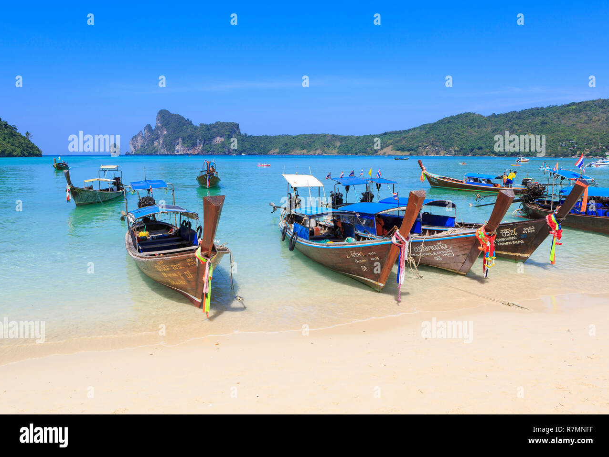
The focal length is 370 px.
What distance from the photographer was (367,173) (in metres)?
62.9

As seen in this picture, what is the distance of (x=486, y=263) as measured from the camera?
401 inches

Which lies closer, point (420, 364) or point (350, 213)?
point (420, 364)

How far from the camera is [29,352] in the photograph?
677 centimetres

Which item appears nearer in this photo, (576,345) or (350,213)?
(576,345)

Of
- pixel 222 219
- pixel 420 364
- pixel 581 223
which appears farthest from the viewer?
pixel 222 219

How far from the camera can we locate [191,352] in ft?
21.8

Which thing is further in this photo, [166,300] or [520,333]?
[166,300]

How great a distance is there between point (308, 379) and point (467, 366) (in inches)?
100

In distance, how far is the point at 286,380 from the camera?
5.55m

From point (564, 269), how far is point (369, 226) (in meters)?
6.22

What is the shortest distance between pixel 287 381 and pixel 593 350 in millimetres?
5348

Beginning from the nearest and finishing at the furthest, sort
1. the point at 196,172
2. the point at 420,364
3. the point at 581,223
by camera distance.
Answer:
the point at 420,364
the point at 581,223
the point at 196,172

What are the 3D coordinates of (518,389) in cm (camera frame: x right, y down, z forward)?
(296, 223, 507)

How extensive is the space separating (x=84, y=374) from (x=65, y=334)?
2089 millimetres

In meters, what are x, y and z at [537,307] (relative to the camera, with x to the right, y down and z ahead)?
(5.46, 1.85, 8.61)

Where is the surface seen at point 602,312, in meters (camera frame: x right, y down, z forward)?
(6.69, 1.89, 8.25)

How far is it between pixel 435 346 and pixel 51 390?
6.17m

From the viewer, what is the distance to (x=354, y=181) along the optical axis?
15.4m

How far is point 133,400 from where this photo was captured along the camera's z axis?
5.05 m

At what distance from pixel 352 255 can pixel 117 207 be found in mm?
20744

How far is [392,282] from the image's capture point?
10286 mm
